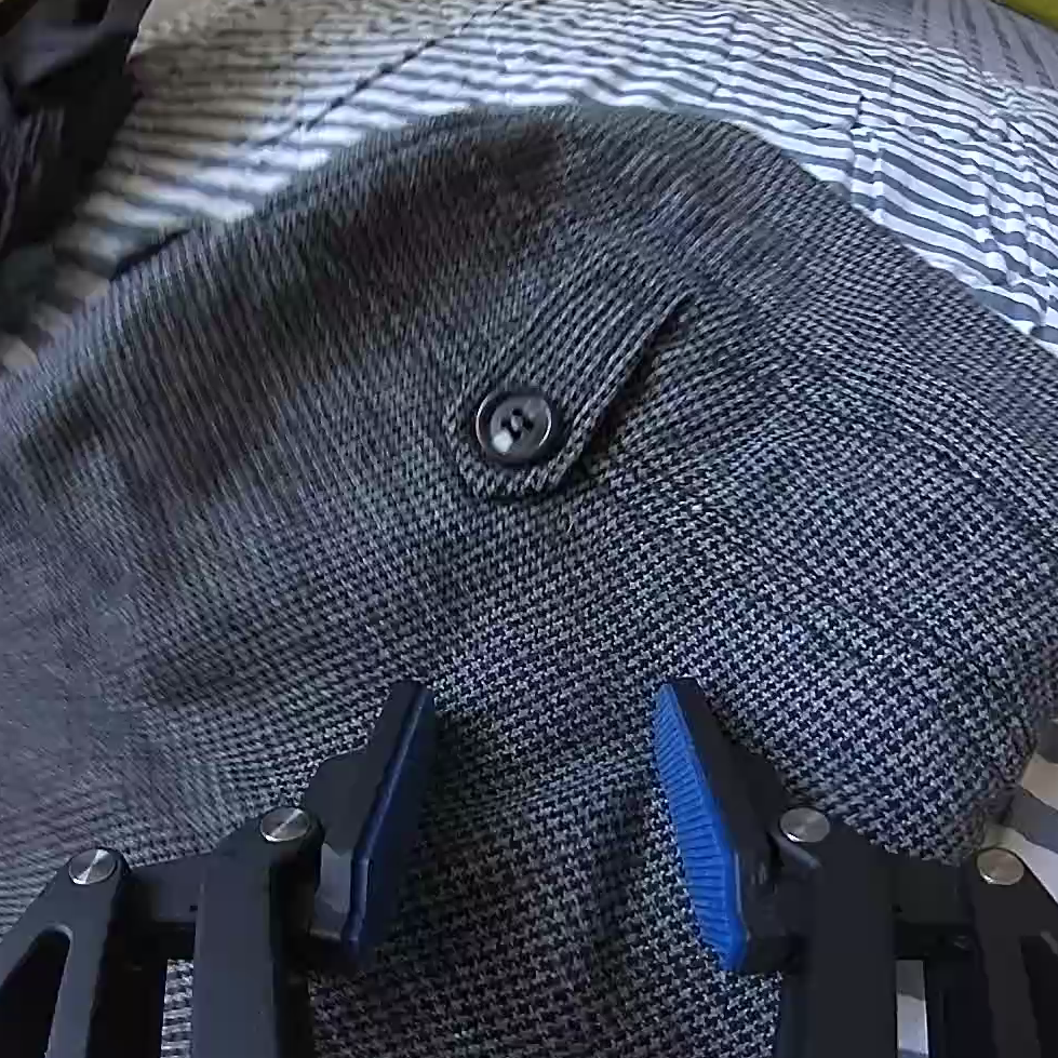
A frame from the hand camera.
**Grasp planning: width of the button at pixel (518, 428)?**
0.017 m

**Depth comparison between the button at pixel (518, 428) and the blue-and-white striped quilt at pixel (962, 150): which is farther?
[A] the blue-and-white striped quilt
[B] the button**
[A]

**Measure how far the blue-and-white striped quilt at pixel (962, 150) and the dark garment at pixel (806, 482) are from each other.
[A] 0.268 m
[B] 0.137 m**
[A]

